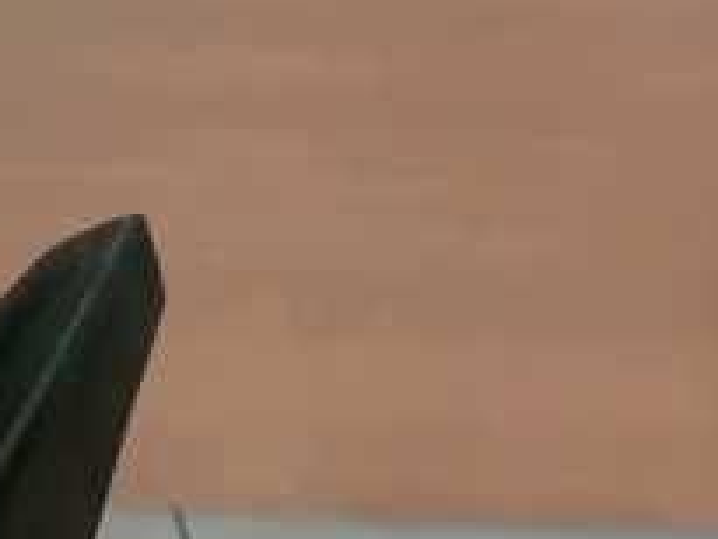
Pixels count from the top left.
Relative to the camera, the surface at (394, 330) sits at a depth of 46.8 centimeters.
The surface at (408, 285) sits 48.9 centimeters from the camera.
The depth of the surface at (411, 505) is 40.5 centimeters.
The surface at (394, 330) lies at a distance from the surface at (579, 302) of about 8.0 centimeters.
In this image, the depth of the surface at (236, 379) is roughly 45.3 centimeters.
The vector from the surface at (411, 505) to the surface at (236, 379) has a length of 9.1 centimeters.
The surface at (323, 369) lies at roughly 45.5 centimeters from the camera.
Going straight from the surface at (323, 369) to the surface at (565, 428) covers 9.9 centimeters.
